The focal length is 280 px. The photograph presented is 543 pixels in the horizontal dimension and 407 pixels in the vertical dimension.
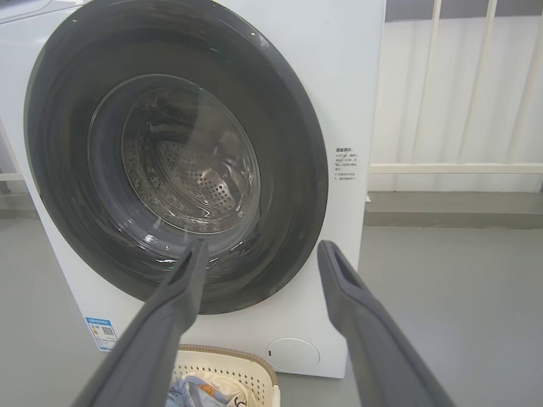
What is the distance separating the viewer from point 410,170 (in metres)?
1.254

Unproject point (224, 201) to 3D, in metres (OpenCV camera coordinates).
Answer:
(-0.084, -0.003, 0.485)

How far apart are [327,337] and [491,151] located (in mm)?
1160

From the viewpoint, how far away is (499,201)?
49.51 inches

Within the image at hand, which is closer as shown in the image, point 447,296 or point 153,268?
point 153,268

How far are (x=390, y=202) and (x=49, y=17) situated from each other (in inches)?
51.11

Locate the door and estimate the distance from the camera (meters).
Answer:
(57,186), 0.434 meters

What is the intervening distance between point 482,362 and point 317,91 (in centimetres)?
68.9

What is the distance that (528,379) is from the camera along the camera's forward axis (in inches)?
22.87

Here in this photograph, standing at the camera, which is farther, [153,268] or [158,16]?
[153,268]

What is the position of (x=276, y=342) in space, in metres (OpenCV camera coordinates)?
(0.008, 0.275, 0.548)

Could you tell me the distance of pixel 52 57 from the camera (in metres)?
0.346

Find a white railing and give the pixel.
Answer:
(487,167)

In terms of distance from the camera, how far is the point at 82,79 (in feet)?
1.204

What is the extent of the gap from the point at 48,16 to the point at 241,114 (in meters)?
0.307

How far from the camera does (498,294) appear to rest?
0.826 meters

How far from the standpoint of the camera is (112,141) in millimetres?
446

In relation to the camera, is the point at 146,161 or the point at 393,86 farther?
the point at 393,86

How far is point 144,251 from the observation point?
0.485m
